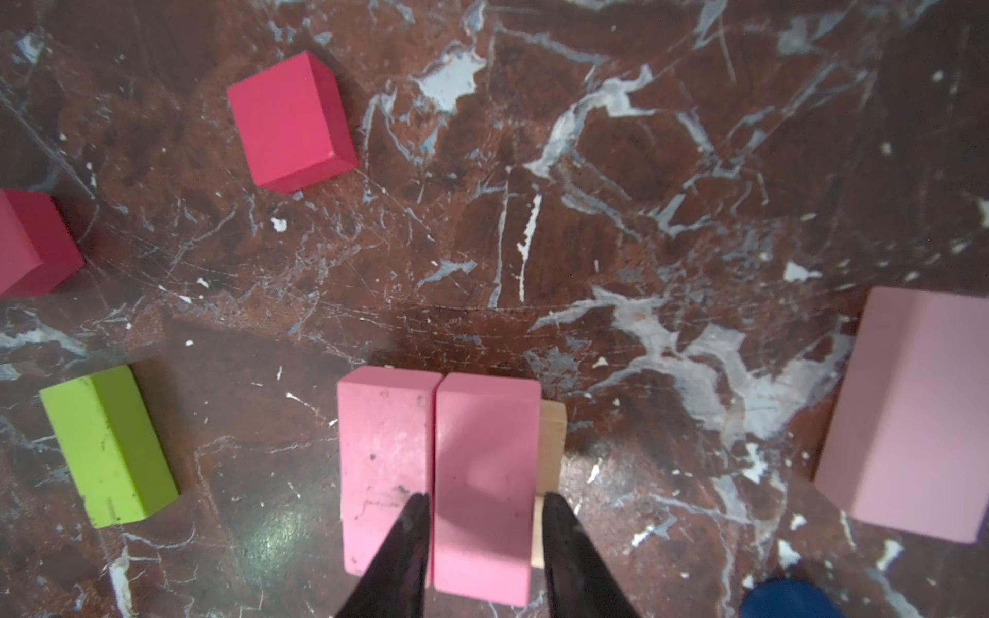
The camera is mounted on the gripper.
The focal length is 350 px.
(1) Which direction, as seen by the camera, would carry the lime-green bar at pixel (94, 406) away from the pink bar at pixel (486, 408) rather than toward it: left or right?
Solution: Left.
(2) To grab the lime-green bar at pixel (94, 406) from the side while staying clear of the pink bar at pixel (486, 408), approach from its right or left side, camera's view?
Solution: Left.
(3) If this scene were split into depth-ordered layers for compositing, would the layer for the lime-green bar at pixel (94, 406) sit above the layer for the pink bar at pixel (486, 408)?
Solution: No.
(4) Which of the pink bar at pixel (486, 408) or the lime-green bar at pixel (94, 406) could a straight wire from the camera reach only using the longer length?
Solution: The lime-green bar.
